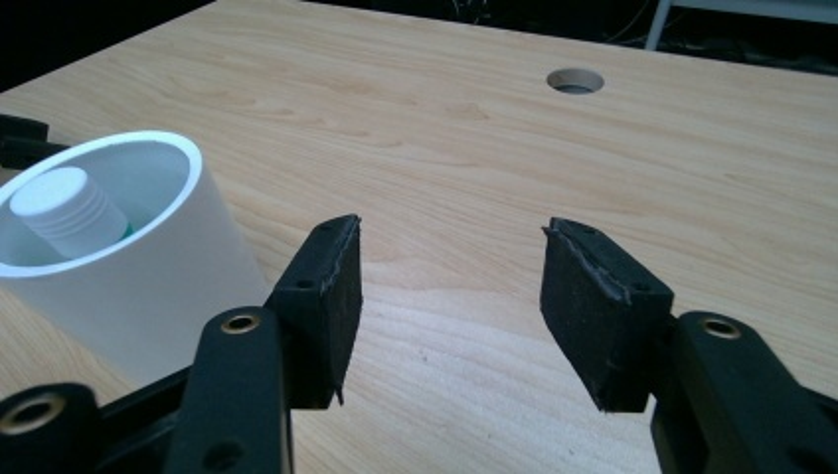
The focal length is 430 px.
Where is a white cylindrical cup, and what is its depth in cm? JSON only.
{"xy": [131, 297], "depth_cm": 15.6}
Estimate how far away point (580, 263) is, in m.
0.09
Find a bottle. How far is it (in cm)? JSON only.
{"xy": [62, 204], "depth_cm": 14.9}
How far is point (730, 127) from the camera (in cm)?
32.1
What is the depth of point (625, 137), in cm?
32.3
